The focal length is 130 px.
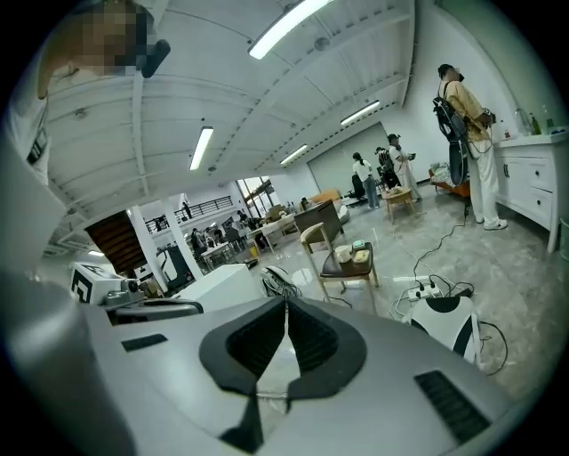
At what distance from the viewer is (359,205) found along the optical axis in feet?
14.578

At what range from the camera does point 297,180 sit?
4.738 metres

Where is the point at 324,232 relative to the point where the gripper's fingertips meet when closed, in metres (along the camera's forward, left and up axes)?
(0.979, -0.318, 0.019)

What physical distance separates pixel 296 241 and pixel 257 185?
2.387m

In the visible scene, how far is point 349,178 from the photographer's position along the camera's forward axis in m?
4.514

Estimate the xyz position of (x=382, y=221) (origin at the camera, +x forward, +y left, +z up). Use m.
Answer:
(2.205, -1.807, 0.140)

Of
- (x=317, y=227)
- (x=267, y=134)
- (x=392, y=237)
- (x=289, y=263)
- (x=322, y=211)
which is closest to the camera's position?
(x=317, y=227)

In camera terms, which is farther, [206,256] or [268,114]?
[206,256]

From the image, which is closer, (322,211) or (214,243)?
(322,211)

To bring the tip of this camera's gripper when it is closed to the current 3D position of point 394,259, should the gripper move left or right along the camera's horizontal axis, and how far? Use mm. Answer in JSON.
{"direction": "right", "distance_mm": 1114}

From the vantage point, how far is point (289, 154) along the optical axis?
4186mm

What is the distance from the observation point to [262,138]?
3.082 metres

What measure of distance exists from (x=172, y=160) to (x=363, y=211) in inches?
192.57

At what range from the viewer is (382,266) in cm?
115.4

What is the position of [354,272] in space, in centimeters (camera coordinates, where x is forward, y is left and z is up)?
(69.3, -38.3, -25.0)

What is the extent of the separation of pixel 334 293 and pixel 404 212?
2.213 m

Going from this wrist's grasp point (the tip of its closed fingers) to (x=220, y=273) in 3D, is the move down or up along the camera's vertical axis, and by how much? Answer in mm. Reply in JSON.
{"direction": "down", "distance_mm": 432}

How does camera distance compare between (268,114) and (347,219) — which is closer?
(268,114)

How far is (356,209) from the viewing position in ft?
13.196

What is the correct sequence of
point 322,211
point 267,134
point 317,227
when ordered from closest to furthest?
point 317,227, point 322,211, point 267,134

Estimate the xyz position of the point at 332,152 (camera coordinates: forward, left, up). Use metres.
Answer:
(4.421, -1.713, 2.804)

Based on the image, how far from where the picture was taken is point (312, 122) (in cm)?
315.2

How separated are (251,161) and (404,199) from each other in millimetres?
4173

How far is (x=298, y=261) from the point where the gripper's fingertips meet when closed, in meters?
2.243

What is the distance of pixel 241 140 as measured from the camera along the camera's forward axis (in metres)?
2.495

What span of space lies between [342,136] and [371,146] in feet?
3.468

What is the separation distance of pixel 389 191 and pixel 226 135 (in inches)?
132.56
